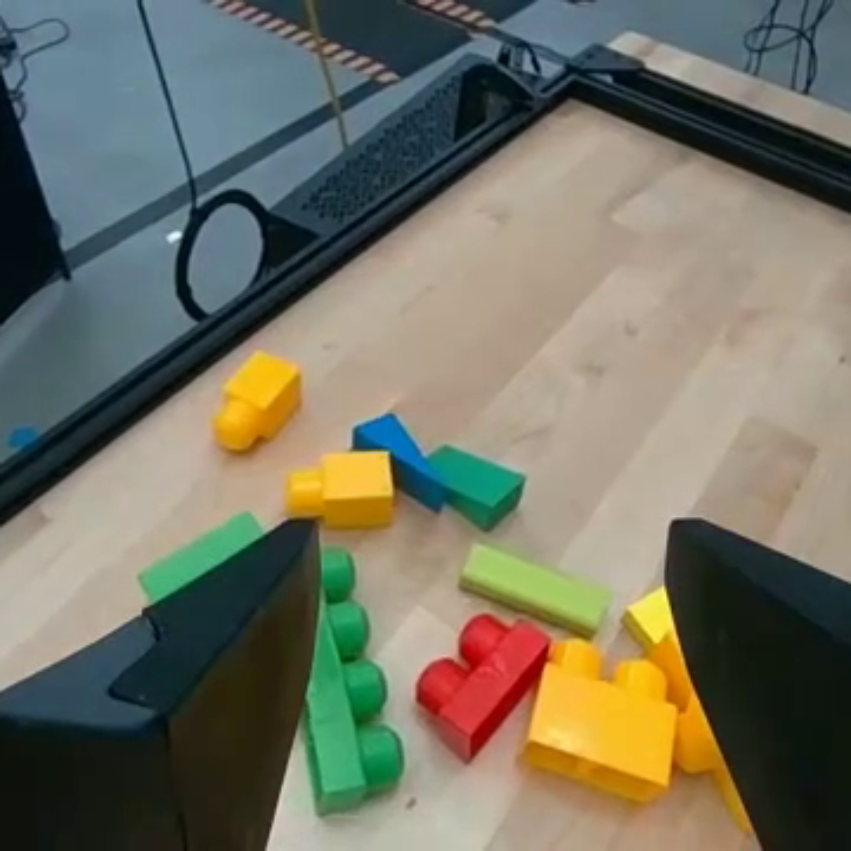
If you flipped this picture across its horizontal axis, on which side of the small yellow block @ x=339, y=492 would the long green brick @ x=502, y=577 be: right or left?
right
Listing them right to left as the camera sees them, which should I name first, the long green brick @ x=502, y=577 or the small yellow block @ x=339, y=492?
the long green brick
